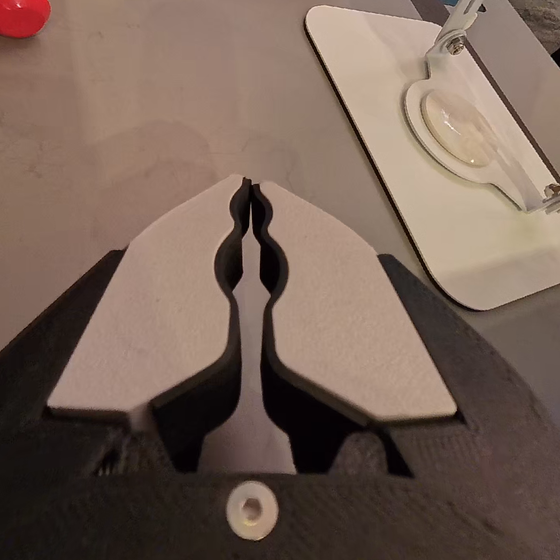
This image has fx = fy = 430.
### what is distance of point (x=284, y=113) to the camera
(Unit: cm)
23.0 centimeters

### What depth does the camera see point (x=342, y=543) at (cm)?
5.4 centimeters

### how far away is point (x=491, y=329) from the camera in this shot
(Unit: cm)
24.0 centimeters

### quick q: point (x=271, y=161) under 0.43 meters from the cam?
Yes

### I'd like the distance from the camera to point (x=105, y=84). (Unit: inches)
7.2 inches

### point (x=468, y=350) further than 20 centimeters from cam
No

